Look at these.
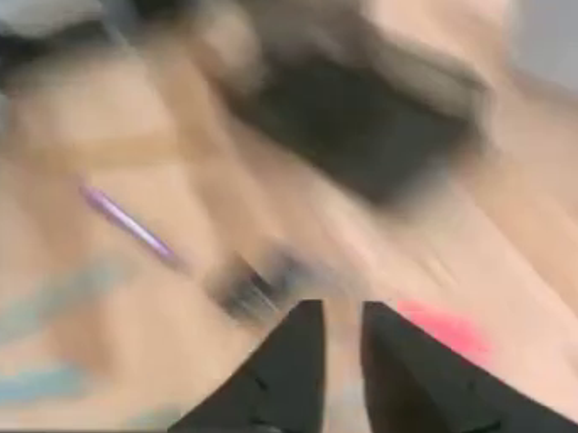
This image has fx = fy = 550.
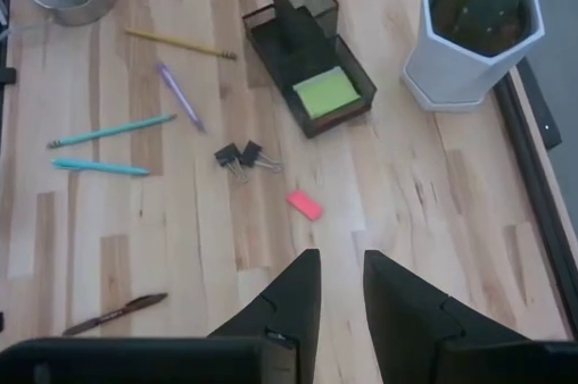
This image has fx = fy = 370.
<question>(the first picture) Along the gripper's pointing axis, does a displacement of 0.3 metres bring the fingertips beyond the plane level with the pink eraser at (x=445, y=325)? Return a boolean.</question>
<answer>True</answer>
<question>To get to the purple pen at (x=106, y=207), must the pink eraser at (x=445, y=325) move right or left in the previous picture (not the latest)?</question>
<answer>Left.</answer>
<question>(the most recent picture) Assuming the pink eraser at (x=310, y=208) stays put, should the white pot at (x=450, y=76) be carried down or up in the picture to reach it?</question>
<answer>Down.</answer>
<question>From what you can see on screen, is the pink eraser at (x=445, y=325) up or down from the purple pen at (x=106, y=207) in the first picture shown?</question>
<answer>Down.</answer>
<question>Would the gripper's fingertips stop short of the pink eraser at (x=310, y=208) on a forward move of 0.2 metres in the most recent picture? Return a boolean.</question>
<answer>True</answer>
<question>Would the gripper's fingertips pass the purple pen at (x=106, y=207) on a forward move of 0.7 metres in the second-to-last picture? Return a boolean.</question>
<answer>True</answer>
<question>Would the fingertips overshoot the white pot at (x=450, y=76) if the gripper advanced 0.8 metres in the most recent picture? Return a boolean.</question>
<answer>True</answer>
